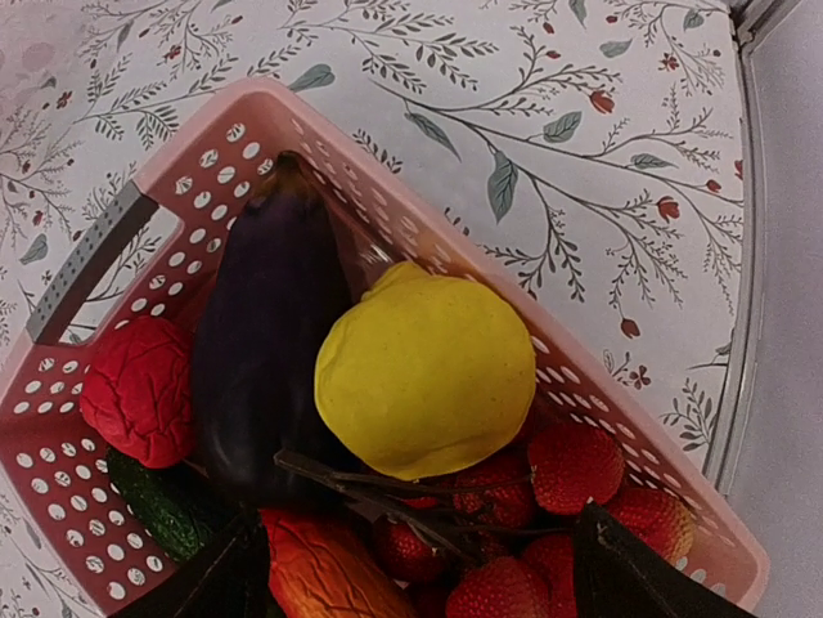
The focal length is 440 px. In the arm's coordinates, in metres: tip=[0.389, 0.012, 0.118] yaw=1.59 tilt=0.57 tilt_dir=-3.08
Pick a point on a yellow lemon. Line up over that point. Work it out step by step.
Yellow lemon: pixel (425, 376)
Going straight down, the gripper lands at: (421, 484)
Error right in the image ≈ 0.002 m
Error up in the image ≈ 0.036 m
Image right, in the arm's axes = (cos(yaw), sin(yaw)) = (cos(1.59), sin(1.59)) = (-0.019, 1.000)
Image up, in the arm's axes = (-sin(yaw), cos(yaw)) = (-1.000, -0.019)
Move = error right · image right + error up · image up = 0.002 · (-0.019, 1.000) + 0.036 · (-1.000, -0.019) = (-0.036, 0.001) m
Target = tip + move = (0.389, 0.012) + (-0.036, 0.001) = (0.353, 0.013) m
Distance to move = √((-0.036)² + 0.001²) = 0.036 m
Lined up before moving (within 0.02 m)? 0.036 ≥ 0.02, so no
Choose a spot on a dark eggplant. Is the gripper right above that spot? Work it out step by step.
Dark eggplant: pixel (275, 303)
Going straight down, the gripper lands at: (421, 484)
Error right in the image ≈ -0.051 m
Error up in the image ≈ 0.061 m
Image right, in the arm's axes = (cos(yaw), sin(yaw)) = (cos(1.59), sin(1.59)) = (-0.019, 1.000)
Image up, in the arm's axes = (-sin(yaw), cos(yaw)) = (-1.000, -0.019)
Move = error right · image right + error up · image up = -0.051 · (-0.019, 1.000) + 0.061 · (-1.000, -0.019) = (-0.060, -0.052) m
Target = tip + move = (0.389, 0.012) + (-0.060, -0.052) = (0.329, -0.040) m
Distance to move = √((-0.060)² + (-0.052)²) = 0.079 m
Lined up (within 0.02 m)? 0.079 ≥ 0.02, so no
